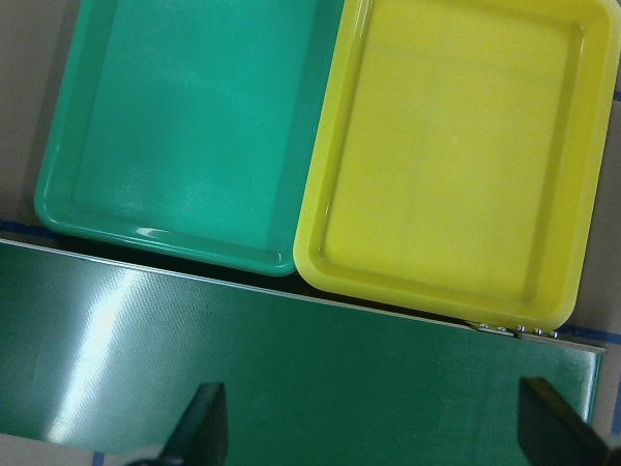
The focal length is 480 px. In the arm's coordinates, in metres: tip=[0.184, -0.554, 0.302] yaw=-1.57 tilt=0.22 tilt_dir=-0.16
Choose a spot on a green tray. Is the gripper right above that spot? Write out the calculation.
Green tray: at (184, 124)
Where the gripper would land: (339, 319)
Offset right in the image ≈ -0.143 m
Offset up in the image ≈ 0.181 m
Image right, in the arm's axes = (cos(yaw), sin(yaw)) = (cos(-1.57), sin(-1.57)) = (0.001, -1.000)
Image up, in the arm's axes = (-sin(yaw), cos(yaw)) = (1.000, 0.001)
Move = offset right × image right + offset up × image up = -0.143 × (0.001, -1.000) + 0.181 × (1.000, 0.001) = (0.181, 0.143) m
Goal = tip + move = (0.184, -0.554) + (0.181, 0.143) = (0.365, -0.411) m
Length of the move = √(0.181² + 0.143²) = 0.231 m
Lined up (within 0.02 m)? 0.231 ≥ 0.02, so no
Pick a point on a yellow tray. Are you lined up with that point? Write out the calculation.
Yellow tray: at (451, 183)
Where the gripper would land: (339, 319)
Offset right in the image ≈ 0.114 m
Offset up in the image ≈ 0.121 m
Image right, in the arm's axes = (cos(yaw), sin(yaw)) = (cos(-1.57), sin(-1.57)) = (0.001, -1.000)
Image up, in the arm's axes = (-sin(yaw), cos(yaw)) = (1.000, 0.001)
Move = offset right × image right + offset up × image up = 0.114 × (0.001, -1.000) + 0.121 × (1.000, 0.001) = (0.121, -0.114) m
Goal = tip + move = (0.184, -0.554) + (0.121, -0.114) = (0.305, -0.668) m
Length of the move = √(0.121² + (-0.114)²) = 0.166 m
Lined up (within 0.02 m)? 0.166 ≥ 0.02, so no
